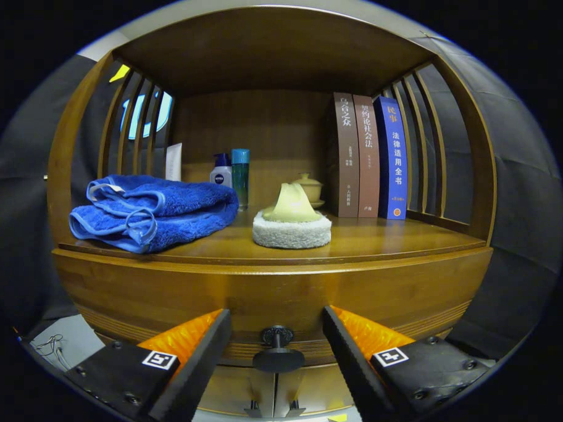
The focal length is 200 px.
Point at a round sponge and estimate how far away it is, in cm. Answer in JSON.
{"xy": [278, 235], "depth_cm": 16.6}
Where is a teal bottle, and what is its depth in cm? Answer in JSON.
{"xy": [239, 156], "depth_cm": 36.5}
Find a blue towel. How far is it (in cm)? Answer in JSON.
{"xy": [151, 213], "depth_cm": 13.2}
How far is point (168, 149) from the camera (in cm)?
36.8
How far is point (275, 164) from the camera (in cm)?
45.0
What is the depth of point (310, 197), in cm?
37.8
